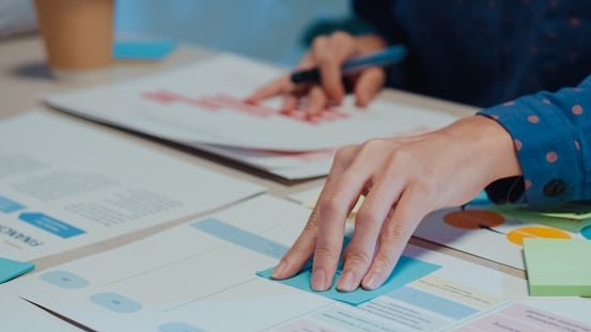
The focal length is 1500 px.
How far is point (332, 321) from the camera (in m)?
0.718
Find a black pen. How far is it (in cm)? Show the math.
Pixel: (356, 64)
Edge pixels: (291, 79), (405, 51)
Apparent span = sqrt((405 - 291)**2 + (79 - 51)**2) = 117 px
Real span ~ 8.8 cm
Distance = focal length * real span / apparent span = 1500 * 8.8 / 117 = 112.8 cm
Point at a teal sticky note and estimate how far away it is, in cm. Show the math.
Pixel: (362, 295)
Edge pixels: (255, 273), (439, 267)
Apparent span = sqrt((439 - 255)**2 + (273 - 267)**2) = 184 px
Real span ~ 9.4 cm
Distance = focal length * real span / apparent span = 1500 * 9.4 / 184 = 76.6 cm
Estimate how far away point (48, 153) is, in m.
0.973
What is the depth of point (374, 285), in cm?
75.1
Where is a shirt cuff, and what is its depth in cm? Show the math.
Pixel: (543, 149)
Edge pixels: (516, 99), (569, 201)
Apparent span = sqrt((569 - 516)**2 + (201 - 99)**2) = 115 px
Real span ~ 6.4 cm
Distance = focal length * real span / apparent span = 1500 * 6.4 / 115 = 83.5 cm
